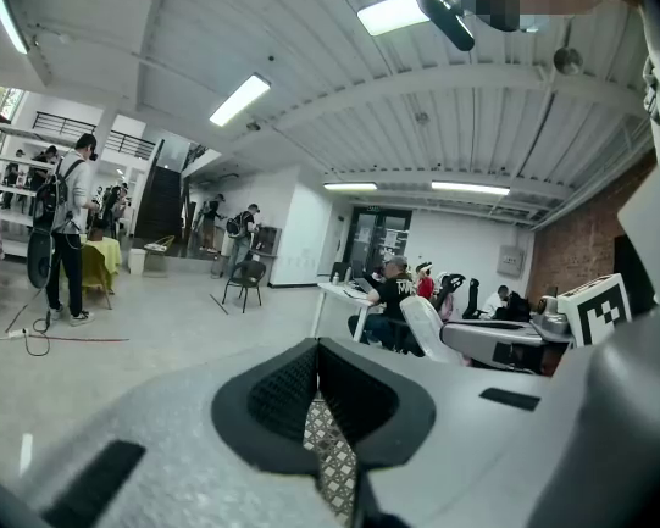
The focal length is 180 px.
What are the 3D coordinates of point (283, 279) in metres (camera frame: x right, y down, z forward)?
(-1.025, 0.361, 4.013)

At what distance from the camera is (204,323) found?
5.826 ft

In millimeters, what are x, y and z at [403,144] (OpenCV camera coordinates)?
(1117, -1749, 2336)

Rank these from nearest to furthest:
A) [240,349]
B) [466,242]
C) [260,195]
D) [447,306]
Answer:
1. [240,349]
2. [447,306]
3. [466,242]
4. [260,195]

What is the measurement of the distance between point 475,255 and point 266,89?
4703mm

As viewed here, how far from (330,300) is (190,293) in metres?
2.561

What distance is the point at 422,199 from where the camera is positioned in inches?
156.79

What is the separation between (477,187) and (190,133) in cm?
497.2

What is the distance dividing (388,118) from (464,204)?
2.774 m

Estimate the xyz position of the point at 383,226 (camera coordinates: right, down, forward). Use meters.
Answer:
(1.369, -0.947, 4.545)

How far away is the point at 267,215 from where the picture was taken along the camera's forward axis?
404.7cm

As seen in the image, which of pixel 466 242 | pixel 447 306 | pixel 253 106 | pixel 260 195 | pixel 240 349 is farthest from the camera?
pixel 260 195

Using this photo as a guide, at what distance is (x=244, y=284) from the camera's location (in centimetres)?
250.0

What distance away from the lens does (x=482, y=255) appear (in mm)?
3494

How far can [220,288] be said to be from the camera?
292.2 cm

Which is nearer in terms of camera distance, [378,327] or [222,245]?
[378,327]

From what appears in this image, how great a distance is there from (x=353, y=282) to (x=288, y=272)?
2136 mm

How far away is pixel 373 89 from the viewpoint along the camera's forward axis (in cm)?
134.7

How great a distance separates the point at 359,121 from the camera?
6.726 feet

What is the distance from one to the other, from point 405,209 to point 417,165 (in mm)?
1559

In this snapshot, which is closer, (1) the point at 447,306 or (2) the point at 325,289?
(2) the point at 325,289

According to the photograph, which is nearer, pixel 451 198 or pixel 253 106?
pixel 253 106

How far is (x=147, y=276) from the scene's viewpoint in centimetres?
225.9
